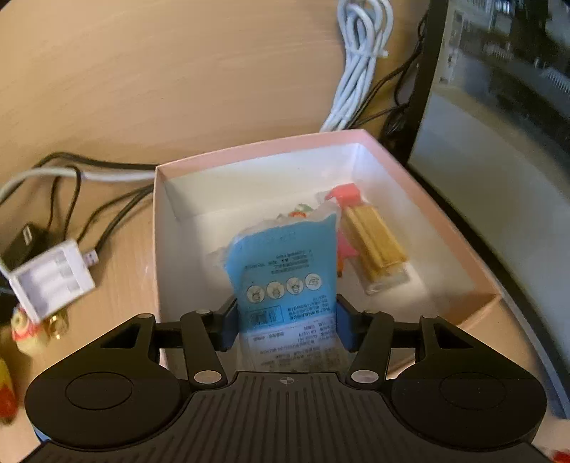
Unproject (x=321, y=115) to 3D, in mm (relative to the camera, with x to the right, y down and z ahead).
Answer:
(40, -147, 293)

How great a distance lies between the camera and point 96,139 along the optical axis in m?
0.192

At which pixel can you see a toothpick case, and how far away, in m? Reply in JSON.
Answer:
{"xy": [374, 242], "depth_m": 0.208}

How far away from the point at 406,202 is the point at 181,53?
0.772ft

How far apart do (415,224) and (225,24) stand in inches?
9.50

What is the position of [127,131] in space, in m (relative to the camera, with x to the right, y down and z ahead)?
(-0.152, -0.102, 0.205)

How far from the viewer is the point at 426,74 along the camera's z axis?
0.185 m

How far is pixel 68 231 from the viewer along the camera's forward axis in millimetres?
232

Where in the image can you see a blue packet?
[285, 263]

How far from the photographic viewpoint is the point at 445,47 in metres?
0.153

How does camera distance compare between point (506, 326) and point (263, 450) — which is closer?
point (263, 450)

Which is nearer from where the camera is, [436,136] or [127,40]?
[127,40]

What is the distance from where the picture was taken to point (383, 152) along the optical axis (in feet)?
0.724

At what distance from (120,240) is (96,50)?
186mm

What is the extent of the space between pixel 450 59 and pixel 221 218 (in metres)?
0.257

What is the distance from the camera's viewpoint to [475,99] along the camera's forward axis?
156mm

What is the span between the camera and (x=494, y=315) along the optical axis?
0.194 meters

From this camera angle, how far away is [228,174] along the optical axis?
0.772 ft

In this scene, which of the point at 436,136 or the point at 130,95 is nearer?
the point at 130,95
